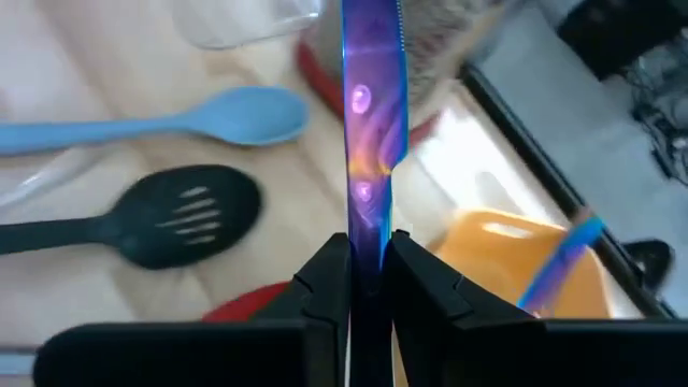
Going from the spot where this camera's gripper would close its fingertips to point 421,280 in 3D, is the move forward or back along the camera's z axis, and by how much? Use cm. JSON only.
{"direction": "back", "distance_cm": 3.7}

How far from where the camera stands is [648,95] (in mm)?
2695

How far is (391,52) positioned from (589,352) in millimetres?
75

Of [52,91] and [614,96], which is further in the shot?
[614,96]

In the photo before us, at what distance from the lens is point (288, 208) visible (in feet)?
0.950

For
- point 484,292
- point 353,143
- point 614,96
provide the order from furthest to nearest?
point 614,96 → point 353,143 → point 484,292

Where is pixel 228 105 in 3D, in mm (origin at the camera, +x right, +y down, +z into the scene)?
(-96, -73, 290)

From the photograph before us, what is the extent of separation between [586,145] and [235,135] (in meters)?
2.494

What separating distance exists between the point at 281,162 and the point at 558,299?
26.1cm

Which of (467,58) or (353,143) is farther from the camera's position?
(467,58)

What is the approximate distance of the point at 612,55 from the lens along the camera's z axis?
2485 mm

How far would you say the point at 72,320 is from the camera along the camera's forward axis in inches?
8.38

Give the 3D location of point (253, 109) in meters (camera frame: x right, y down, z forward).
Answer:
(-0.077, -0.073, 0.298)

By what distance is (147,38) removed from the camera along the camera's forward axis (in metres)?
0.302

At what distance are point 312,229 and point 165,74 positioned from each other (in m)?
0.182

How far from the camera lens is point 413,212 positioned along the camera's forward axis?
33.1cm

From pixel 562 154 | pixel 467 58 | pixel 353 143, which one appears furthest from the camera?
pixel 562 154

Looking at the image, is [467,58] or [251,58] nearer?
[467,58]

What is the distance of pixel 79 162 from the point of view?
0.246 metres

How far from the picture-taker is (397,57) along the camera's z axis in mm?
88

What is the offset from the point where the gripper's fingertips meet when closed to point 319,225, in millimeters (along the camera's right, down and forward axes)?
(-31, 7, 185)

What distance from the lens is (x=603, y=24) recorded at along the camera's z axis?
2.426 meters

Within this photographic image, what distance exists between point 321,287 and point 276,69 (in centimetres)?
30.7

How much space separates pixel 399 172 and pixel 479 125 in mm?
137

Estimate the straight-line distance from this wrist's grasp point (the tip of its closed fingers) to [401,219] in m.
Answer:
0.219

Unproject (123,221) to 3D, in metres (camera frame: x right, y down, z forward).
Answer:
(-0.150, 0.019, 0.236)

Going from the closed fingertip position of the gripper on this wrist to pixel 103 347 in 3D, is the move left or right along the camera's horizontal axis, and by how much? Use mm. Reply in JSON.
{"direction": "left", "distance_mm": 34}
